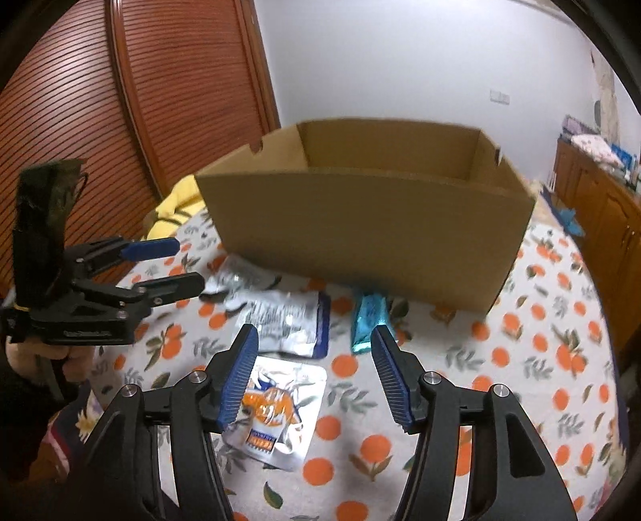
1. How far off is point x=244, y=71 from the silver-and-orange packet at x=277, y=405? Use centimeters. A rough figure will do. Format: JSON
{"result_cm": 136}
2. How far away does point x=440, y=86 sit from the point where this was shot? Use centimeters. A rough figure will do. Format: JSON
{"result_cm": 134}
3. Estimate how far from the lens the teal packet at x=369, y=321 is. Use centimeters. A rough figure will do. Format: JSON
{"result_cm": 20}
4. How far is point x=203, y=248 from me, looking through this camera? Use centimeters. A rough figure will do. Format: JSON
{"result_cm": 35}
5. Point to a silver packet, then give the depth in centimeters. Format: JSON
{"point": [289, 321], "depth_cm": 21}
